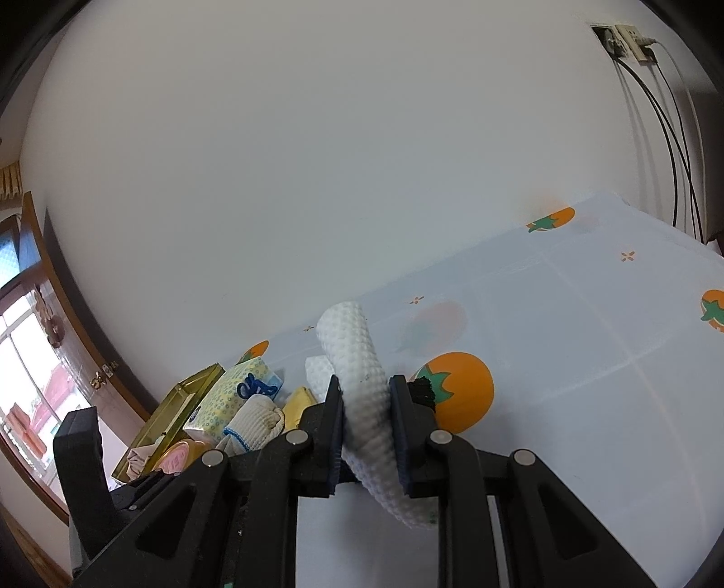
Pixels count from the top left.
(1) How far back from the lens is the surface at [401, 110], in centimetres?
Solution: 28.1 centimetres.
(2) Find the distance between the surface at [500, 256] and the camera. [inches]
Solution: 11.9 inches.
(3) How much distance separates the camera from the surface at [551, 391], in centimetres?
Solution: 13.6 centimetres.
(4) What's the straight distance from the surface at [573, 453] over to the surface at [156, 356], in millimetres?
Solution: 890 millimetres.
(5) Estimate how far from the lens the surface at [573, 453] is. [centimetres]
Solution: 9.7 centimetres.
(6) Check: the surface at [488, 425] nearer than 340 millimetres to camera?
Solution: Yes.
